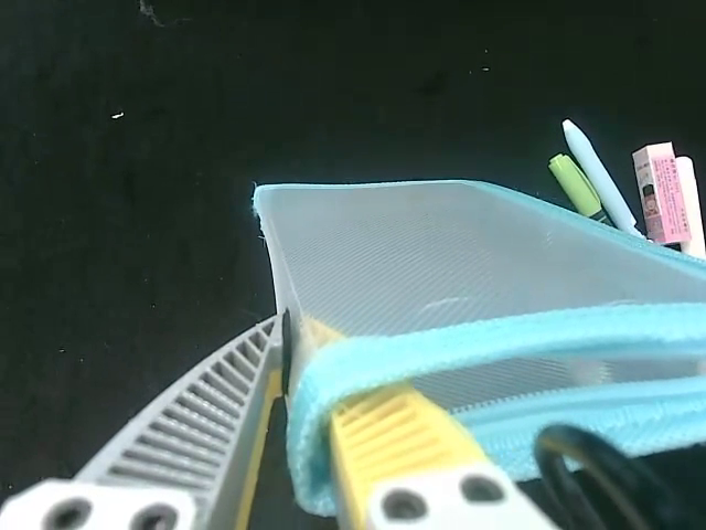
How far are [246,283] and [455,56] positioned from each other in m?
0.19

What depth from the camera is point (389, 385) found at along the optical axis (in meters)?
0.10

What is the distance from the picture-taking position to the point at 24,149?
0.31 meters

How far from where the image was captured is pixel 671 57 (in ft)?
1.03

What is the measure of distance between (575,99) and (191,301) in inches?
10.46

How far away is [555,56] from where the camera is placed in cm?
31.5

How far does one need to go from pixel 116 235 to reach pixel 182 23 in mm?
140

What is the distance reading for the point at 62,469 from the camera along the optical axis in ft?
0.96

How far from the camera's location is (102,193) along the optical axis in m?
0.31

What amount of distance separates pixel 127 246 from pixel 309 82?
151 mm

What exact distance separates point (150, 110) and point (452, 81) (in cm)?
19.0

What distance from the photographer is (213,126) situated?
31.3 cm

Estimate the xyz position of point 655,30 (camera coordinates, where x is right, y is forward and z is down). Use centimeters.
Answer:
(19.9, 31.7, -14.4)

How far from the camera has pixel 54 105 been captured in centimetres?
31.6

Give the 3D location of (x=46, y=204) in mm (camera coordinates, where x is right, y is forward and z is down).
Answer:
(-180, 309, -32)

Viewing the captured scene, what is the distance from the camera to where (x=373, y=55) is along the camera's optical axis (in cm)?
31.6

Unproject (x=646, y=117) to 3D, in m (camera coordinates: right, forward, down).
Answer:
(0.189, 0.311, -0.087)

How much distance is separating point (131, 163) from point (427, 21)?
205 millimetres
